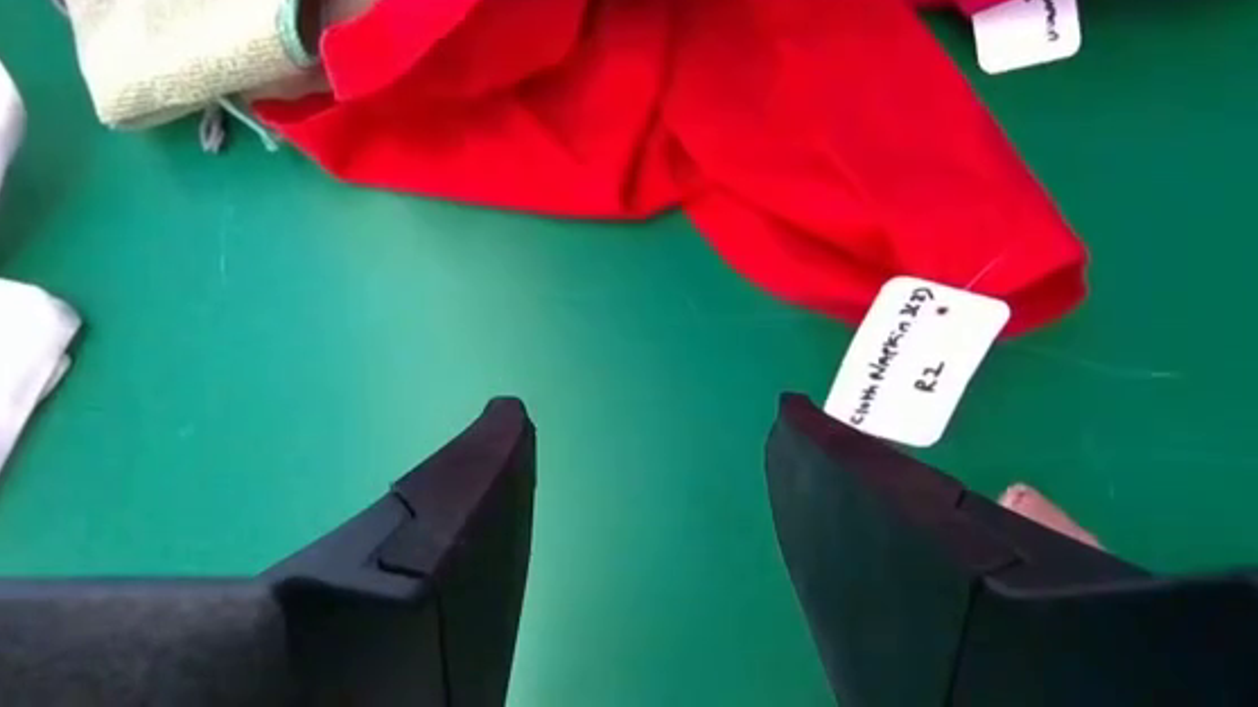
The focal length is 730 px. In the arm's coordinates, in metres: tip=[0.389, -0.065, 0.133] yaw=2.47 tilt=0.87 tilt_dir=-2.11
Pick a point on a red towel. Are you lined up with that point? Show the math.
Red towel: pixel (757, 98)
Going straight down, the gripper lands at: (682, 574)
Offset right in the image ≈ 0.037 m
Offset up in the image ≈ 0.139 m
Image right, in the arm's axes = (cos(yaw), sin(yaw)) = (cos(2.47), sin(2.47)) = (-0.783, 0.622)
Image up, in the arm's axes = (-sin(yaw), cos(yaw)) = (-0.622, -0.783)
Move = offset right * image right + offset up * image up = 0.037 * (-0.783, 0.622) + 0.139 * (-0.622, -0.783) = (-0.115, -0.086) m
New position = tip + move = (0.389, -0.065) + (-0.115, -0.086) = (0.274, -0.151) m
Distance to move = sqrt((-0.115)^2 + (-0.086)^2) = 0.144 m
Lined up (within 0.02 m)? 0.144 >= 0.02, so no
